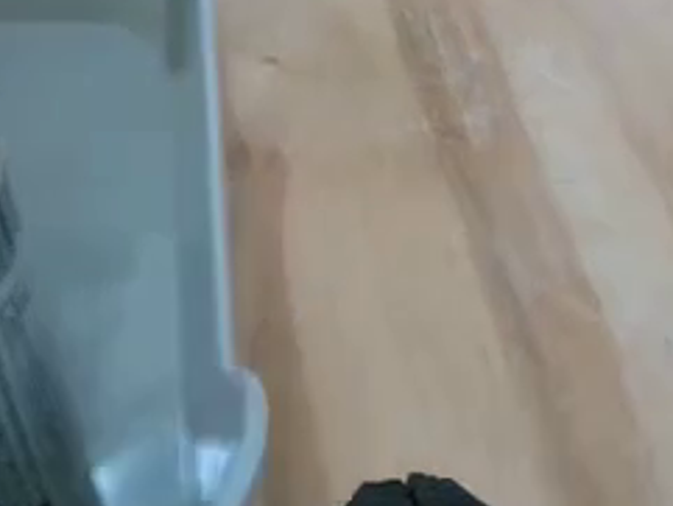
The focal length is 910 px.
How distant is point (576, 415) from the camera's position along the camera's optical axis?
0.531 ft

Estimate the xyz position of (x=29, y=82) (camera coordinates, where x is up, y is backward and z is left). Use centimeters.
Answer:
(3.8, -20.6, 6.9)

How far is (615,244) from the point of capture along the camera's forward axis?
0.633ft

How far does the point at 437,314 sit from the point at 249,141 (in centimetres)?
6.0

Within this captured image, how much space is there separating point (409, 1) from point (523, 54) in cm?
3.5

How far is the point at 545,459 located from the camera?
15.5cm

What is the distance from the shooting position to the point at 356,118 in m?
0.21

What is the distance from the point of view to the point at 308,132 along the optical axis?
207 millimetres

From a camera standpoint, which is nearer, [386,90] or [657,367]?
[657,367]

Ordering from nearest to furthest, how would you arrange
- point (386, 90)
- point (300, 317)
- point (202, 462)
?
1. point (202, 462)
2. point (300, 317)
3. point (386, 90)

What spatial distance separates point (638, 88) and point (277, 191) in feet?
0.33

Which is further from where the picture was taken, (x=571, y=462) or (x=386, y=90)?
(x=386, y=90)

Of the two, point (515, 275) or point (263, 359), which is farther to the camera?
point (515, 275)

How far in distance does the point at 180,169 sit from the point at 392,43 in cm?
7.4

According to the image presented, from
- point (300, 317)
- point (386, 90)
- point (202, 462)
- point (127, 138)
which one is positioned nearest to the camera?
point (202, 462)

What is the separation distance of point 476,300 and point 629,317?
3.1 cm

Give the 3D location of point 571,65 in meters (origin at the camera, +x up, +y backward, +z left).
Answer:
(0.047, -0.237, -0.059)

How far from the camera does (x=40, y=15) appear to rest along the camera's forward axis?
220 mm

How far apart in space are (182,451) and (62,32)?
0.12m

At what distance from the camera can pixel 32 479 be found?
113 mm

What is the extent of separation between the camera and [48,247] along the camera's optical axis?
0.17m

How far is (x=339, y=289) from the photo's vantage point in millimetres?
176

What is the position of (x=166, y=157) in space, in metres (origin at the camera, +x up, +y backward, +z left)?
(0.020, -0.194, 0.036)
